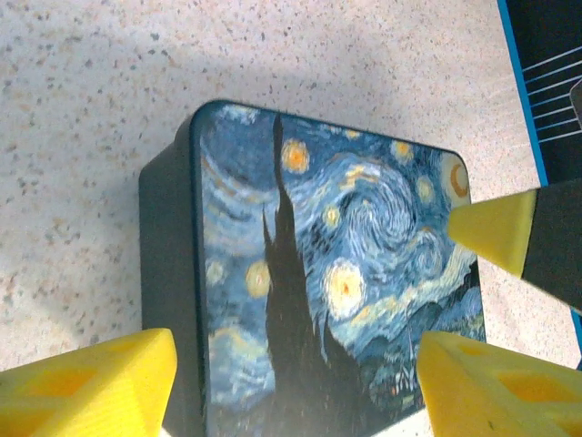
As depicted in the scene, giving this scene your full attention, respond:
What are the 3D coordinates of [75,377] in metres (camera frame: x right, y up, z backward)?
(-0.042, -0.031, -0.069)

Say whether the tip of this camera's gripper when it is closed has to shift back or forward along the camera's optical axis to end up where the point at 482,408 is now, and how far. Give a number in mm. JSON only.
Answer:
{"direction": "back", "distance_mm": 30}

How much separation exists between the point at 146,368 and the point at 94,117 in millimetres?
129

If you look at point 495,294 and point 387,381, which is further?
point 495,294

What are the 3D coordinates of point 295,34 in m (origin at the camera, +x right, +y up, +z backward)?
(0.003, 0.127, -0.243)

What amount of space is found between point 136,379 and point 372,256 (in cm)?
10.4

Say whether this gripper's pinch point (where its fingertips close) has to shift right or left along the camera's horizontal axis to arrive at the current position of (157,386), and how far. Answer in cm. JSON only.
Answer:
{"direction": "left", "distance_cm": 3.3}

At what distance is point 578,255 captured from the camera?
128 mm

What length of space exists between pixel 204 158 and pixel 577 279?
0.14 meters

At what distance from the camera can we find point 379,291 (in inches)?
5.95

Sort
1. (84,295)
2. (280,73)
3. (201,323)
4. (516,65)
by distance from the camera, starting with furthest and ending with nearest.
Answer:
(516,65) > (280,73) > (84,295) > (201,323)

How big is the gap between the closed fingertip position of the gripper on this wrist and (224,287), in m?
0.03

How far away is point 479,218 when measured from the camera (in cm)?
15.2

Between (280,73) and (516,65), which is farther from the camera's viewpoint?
(516,65)

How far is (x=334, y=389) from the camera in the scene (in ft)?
0.43

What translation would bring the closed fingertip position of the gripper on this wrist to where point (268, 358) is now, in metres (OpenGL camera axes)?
(-0.009, -0.011, -0.022)

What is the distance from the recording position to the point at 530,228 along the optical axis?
0.443 feet

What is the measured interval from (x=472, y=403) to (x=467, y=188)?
0.546 feet

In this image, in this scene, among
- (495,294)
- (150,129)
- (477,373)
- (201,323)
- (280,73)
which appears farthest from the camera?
(495,294)

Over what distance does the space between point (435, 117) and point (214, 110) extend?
291mm

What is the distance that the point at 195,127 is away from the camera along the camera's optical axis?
0.358 ft

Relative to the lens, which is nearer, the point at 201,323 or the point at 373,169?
the point at 201,323

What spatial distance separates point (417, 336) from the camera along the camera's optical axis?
16.4 cm

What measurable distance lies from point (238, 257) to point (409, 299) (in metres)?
0.09

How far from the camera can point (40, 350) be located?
0.456 feet

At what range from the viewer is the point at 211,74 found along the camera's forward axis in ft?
0.66

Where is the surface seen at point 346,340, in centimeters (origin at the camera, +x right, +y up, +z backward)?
(2.1, -4.7, -13.6)
